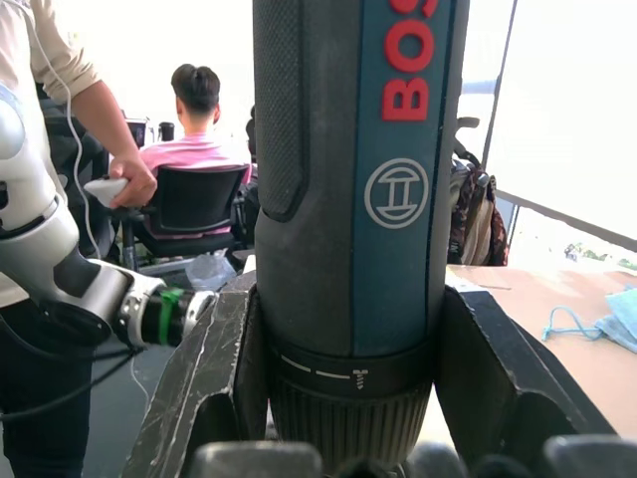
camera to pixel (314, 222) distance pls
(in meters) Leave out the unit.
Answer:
0.064
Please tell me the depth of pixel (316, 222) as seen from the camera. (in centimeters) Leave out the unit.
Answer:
6.3
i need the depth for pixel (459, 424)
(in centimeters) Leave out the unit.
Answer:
7.3
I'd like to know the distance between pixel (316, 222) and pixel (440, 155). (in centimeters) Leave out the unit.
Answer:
2.3
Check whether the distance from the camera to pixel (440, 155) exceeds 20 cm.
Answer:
no
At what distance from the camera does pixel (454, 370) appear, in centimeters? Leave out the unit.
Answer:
7.5
